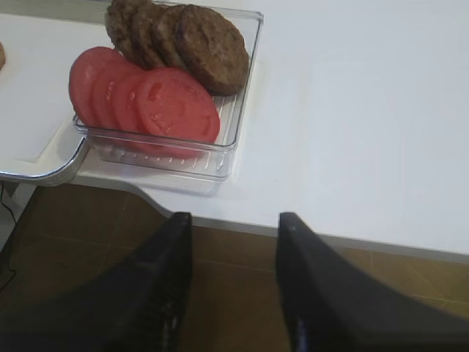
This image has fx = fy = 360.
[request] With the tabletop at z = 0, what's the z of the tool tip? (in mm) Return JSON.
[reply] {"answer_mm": 152}
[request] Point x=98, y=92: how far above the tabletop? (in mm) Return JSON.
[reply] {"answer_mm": 56}
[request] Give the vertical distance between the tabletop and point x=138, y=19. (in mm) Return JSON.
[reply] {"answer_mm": 67}
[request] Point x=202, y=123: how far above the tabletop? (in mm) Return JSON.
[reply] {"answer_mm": 17}
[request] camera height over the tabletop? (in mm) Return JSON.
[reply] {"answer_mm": 266}
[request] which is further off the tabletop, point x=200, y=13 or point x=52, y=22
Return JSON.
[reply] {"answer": "point x=200, y=13"}
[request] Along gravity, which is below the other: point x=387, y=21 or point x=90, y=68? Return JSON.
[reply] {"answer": "point x=387, y=21"}
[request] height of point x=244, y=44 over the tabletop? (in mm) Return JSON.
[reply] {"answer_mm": 25}
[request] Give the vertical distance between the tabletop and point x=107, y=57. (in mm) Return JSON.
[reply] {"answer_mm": 61}
